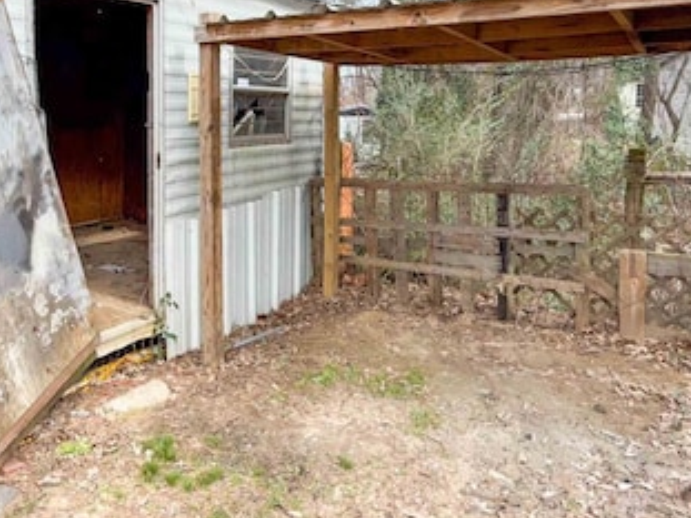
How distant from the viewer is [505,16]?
3290 mm

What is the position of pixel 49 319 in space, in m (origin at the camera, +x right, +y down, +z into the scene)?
(-1.53, 0.31, 3.19)

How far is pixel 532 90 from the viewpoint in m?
8.16

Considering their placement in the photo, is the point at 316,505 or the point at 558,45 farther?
the point at 558,45

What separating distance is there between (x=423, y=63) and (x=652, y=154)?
9.88 ft

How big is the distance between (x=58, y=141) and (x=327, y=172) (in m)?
3.14

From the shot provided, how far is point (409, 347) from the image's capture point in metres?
4.91

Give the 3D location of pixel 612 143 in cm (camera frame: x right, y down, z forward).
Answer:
(284, -129, 754)

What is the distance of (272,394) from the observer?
404 cm

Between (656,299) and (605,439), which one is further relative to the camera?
(656,299)

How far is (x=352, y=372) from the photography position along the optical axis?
4.42 m

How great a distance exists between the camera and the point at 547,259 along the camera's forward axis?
5.41 metres

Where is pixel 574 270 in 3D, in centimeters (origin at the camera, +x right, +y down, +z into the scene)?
(172, 7, 535)

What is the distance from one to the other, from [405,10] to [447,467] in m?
2.34

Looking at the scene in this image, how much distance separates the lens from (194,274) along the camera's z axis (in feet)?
15.1

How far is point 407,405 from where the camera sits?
397cm

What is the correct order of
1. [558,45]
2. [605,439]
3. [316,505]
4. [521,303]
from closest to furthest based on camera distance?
1. [316,505]
2. [605,439]
3. [558,45]
4. [521,303]

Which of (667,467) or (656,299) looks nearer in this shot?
(667,467)

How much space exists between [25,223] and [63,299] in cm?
49

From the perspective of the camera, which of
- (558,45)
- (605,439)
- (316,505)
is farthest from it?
(558,45)

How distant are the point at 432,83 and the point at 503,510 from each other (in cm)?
651

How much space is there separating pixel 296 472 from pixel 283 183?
3182 millimetres

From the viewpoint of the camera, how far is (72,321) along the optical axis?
341 centimetres
